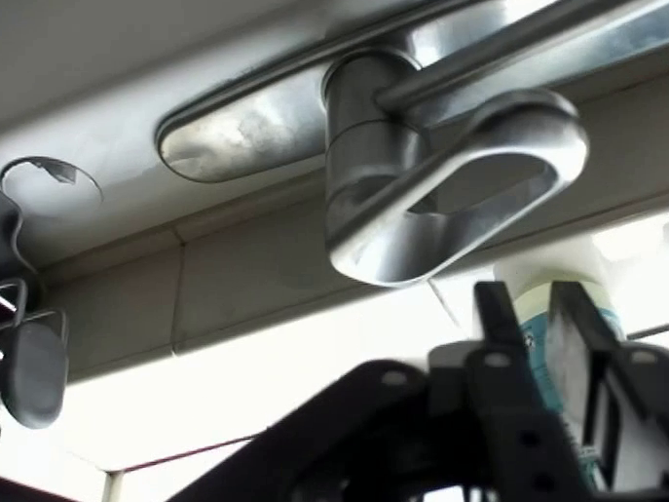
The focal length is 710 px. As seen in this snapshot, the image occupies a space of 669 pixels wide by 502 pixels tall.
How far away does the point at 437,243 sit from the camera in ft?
0.957

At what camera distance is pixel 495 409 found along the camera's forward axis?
10.4 cm

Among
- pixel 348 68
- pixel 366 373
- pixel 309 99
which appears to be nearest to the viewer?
pixel 366 373

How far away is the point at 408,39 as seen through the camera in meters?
0.344

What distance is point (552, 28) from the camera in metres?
0.208

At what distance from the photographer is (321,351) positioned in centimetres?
41.5

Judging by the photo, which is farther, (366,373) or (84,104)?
(84,104)

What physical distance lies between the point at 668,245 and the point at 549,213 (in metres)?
0.062

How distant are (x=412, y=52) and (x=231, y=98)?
0.314 feet

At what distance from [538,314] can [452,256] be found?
93mm

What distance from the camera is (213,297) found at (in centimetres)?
42.8

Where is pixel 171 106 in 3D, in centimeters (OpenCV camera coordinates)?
(-8.4, -7.6, 38.3)

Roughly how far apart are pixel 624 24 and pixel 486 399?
0.413 feet

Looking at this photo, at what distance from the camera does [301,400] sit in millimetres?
453

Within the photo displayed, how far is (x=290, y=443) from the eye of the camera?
4.08 inches

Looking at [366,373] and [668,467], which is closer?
[668,467]

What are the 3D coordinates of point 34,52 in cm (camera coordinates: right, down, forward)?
(-14.5, -9.7, 36.2)

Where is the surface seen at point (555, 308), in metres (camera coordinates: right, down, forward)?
(0.050, 0.013, 0.158)

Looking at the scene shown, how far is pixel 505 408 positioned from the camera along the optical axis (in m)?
0.105

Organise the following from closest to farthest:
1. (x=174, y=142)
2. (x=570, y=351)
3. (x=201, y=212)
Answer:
(x=570, y=351) → (x=174, y=142) → (x=201, y=212)

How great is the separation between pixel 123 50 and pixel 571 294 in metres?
0.280

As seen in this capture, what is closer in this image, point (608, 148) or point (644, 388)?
point (644, 388)

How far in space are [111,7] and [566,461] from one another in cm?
31.9
